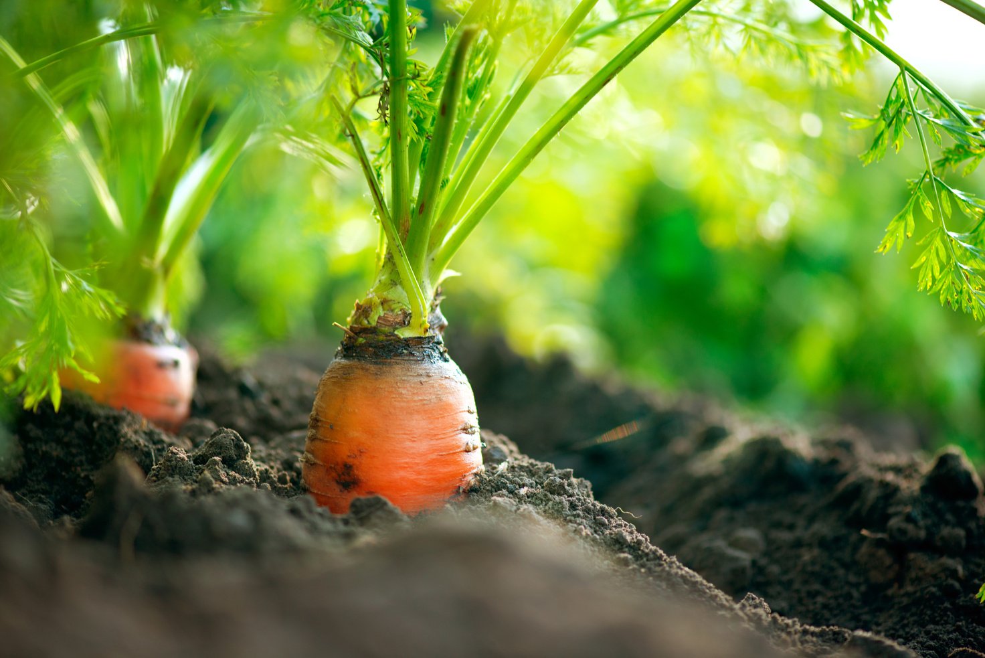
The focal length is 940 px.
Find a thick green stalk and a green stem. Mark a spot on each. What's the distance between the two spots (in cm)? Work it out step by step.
Thick green stalk: pixel (438, 156), depth: about 21.7 cm
Green stem: pixel (122, 37), depth: about 20.1 cm
Offset in the image plane: about 7.0 cm
Depth offset = 21.7 - 20.1 = 1.6 cm
Distance = sqrt(offset in the image plane^2 + depth offset^2) = sqrt(7.0^2 + 1.6^2) = 7.2 cm
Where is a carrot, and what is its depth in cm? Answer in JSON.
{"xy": [392, 428], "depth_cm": 22.3}
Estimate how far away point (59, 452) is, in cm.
24.4
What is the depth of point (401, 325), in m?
0.23
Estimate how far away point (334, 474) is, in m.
0.22
